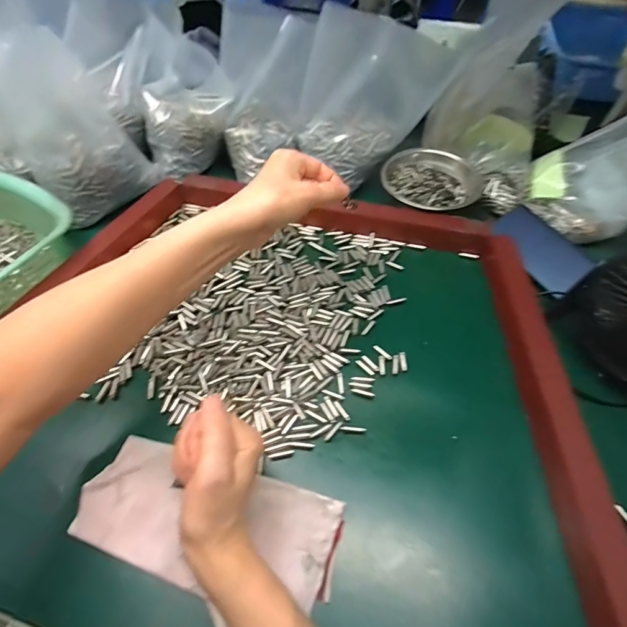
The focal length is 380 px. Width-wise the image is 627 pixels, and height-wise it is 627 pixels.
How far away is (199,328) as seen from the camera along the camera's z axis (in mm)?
405

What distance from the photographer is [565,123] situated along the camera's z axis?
58.0 centimetres

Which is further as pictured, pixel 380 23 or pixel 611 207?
pixel 611 207

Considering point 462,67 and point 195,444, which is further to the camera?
point 462,67

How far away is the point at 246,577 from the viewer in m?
0.236

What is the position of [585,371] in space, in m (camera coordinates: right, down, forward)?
(0.273, 0.057, 0.396)

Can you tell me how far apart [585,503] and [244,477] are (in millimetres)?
243

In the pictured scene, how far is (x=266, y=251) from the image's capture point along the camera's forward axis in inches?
18.74

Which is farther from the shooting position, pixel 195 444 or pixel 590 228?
pixel 590 228

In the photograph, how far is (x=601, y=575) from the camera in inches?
10.45

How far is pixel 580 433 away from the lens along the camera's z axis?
1.031 feet

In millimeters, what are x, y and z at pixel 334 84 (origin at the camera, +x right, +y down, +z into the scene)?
(26, -284, 450)

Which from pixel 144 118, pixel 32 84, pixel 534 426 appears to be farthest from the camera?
pixel 144 118

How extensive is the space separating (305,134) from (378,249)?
18.9 cm

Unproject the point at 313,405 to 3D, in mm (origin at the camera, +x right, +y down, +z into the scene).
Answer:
(-1, 84, 362)

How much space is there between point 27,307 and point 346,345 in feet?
0.899

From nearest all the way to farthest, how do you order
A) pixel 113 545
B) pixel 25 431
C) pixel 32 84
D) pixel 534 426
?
1. pixel 25 431
2. pixel 113 545
3. pixel 534 426
4. pixel 32 84

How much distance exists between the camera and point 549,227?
0.478 meters

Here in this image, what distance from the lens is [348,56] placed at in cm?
42.2

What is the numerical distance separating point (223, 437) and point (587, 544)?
25.9 cm

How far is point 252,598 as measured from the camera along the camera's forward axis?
0.767 ft

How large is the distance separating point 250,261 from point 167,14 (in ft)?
1.053

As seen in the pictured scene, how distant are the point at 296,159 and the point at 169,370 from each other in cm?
23.5
